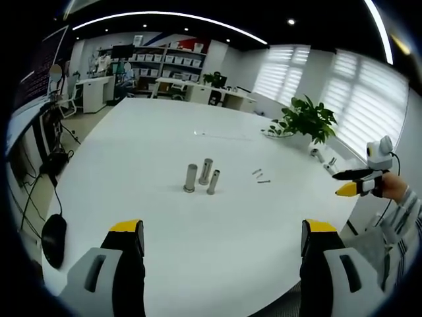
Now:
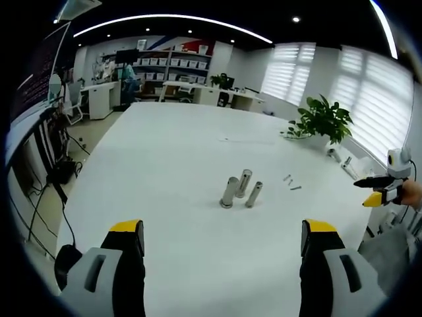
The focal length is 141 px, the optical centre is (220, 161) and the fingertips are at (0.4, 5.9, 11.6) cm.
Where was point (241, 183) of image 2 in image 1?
[203, 171]
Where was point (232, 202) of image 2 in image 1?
[194, 187]
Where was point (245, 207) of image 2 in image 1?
[206, 194]
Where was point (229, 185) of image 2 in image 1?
[189, 172]
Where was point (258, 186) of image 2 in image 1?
[215, 173]
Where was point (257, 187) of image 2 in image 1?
[214, 174]
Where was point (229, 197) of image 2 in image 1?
[190, 183]
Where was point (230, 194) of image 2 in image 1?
[191, 180]
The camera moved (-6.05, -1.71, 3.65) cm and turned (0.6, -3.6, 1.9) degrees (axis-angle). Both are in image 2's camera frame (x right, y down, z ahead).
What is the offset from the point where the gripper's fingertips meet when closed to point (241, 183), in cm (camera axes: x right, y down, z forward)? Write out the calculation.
Same point in image 1: (203, 171)
Lens distortion: small
Corrected for the turn = (203, 171) rotated by (-0.6, 3.6, -1.9) degrees = (212, 173)
Disparity in x = 212 - 241 = -29 px
Pixels from centre = 212 - 220 = -8 px
Depth = (focal length × move right - pixels from centre × move ahead) / disparity = (141 × (-6.05) - (-8) × 3.65) / (-29) = (-853.05 - (-29.2)) / (-29) = -823.85 / (-29) = 28.4 cm
Right of the camera = (x - centre x) × depth / focal length = (241 - 220) × 28.4 / 141 = 4.2 cm
Down from the camera = (y - centre y) × depth / focal length = (183 - 161) × 28.4 / 141 = 4.4 cm
Offset = (right, down, depth) - fingertips = (4.2, 4.4, 28.4) - (0.4, 5.9, 11.6) = (3.8, -1.5, 16.8) cm
Would the fingertips close on that exact spot? no
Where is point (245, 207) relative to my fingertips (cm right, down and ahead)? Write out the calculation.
Same point in image 1: (206, 194)
Lens distortion: small
Corrected for the turn = (206, 194) rotated by (-0.6, 3.6, -1.9) degrees = (216, 196)
Disparity in x = 216 - 245 = -29 px
Pixels from centre = 216 - 220 = -4 px
Depth = (focal length × move right - pixels from centre × move ahead) / disparity = (141 × (-6.05) - (-4) × 3.65) / (-29) = (-853.05 - (-14.6)) / (-29) = -838.45 / (-29) = 28.9 cm
Right of the camera ≈ 5.4 cm
Down from the camera ≈ 10.0 cm
Offset = (right, down, depth) - fingertips = (5.4, 10.0, 28.9) - (0.4, 5.9, 11.6) = (5.0, 4.1, 17.3) cm
Would the fingertips close on that exact spot? no
